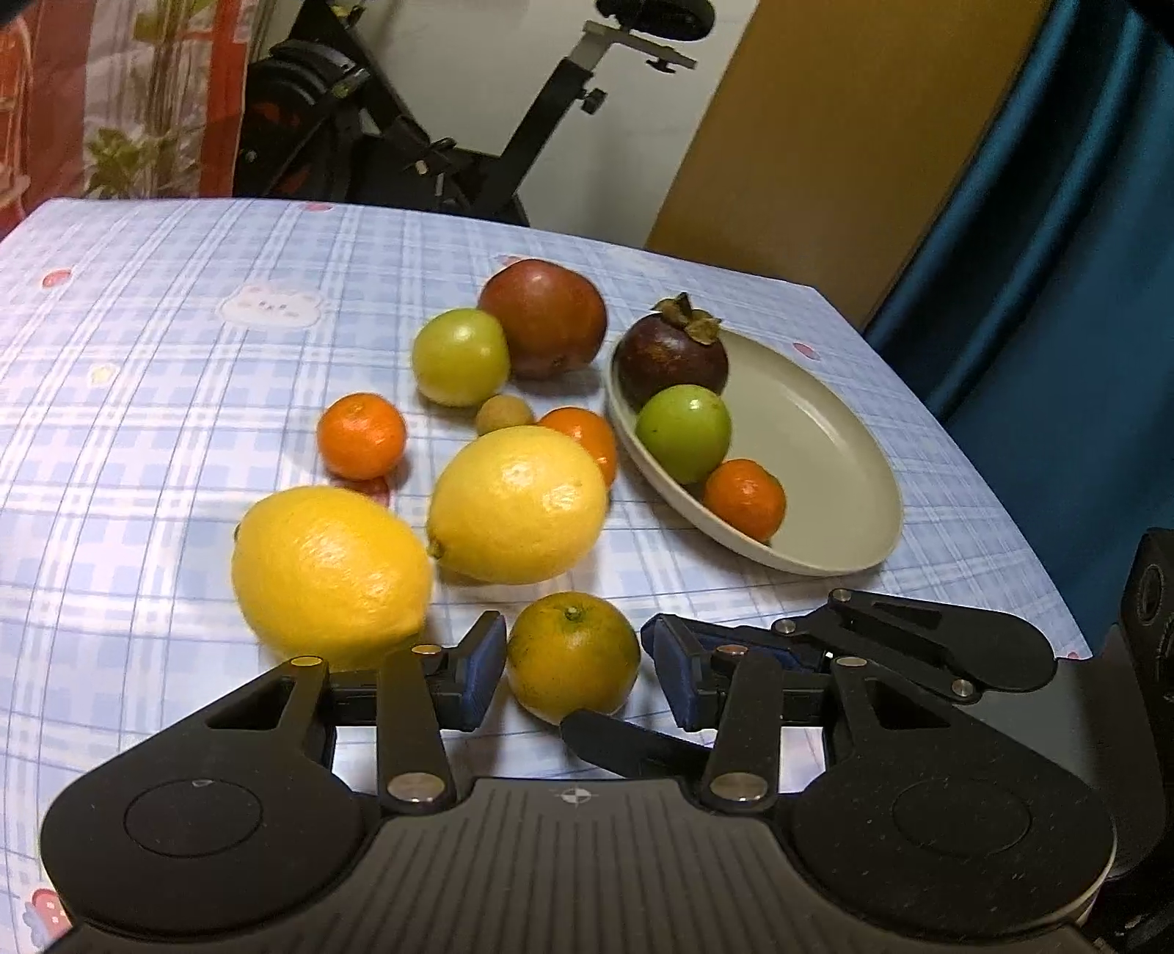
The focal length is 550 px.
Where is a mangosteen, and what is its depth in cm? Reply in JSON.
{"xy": [672, 353], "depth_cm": 27.3}
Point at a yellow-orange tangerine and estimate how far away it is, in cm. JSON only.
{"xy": [573, 654], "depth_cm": 14.8}
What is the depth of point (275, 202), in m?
0.368
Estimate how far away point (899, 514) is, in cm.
29.3
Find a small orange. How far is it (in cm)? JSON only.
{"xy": [745, 497], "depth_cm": 23.8}
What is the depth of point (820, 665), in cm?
15.5
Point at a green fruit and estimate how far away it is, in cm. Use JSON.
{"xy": [461, 357], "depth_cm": 23.5}
